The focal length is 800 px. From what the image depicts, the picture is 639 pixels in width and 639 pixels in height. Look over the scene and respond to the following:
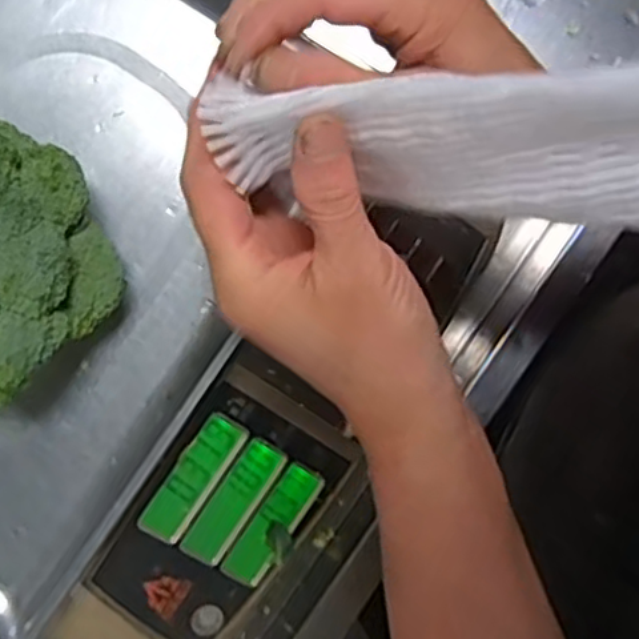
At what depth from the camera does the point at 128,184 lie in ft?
1.32

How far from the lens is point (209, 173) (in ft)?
0.93

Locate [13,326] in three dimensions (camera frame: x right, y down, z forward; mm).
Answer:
(-126, 3, 320)

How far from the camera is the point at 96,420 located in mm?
404

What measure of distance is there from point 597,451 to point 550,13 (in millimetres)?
282

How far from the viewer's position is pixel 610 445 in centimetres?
39.7

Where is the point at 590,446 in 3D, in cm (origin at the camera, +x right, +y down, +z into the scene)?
(11.8, 5.2, 40.4)

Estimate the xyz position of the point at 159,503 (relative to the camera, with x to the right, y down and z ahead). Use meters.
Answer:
(-0.089, 0.096, 0.448)

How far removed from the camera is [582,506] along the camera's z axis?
39.2cm

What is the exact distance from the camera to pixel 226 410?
1.464 feet

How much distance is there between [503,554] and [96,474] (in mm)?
191

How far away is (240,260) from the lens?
0.28 metres

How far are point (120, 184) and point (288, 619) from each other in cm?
28.7

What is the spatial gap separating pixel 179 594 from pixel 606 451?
23.4 centimetres

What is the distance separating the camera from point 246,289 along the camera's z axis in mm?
280

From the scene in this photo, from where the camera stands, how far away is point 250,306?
0.28 m

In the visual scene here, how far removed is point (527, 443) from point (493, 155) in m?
0.21
